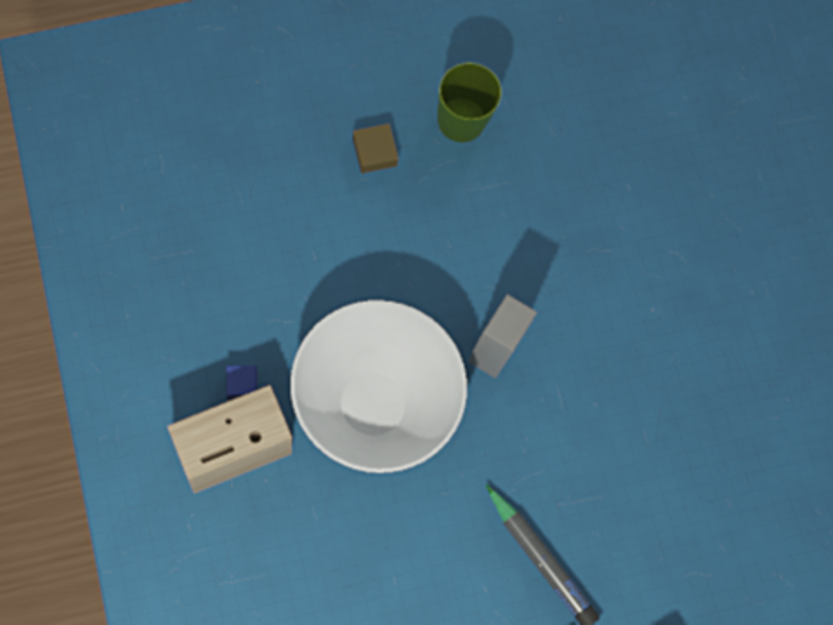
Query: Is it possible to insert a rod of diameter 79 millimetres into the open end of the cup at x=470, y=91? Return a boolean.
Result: false
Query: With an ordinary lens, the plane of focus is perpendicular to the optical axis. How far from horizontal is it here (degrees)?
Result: 17
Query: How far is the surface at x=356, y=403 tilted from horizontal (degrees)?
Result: 0
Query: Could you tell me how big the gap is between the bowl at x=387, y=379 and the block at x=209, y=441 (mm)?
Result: 10
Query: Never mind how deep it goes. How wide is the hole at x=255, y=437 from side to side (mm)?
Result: 9
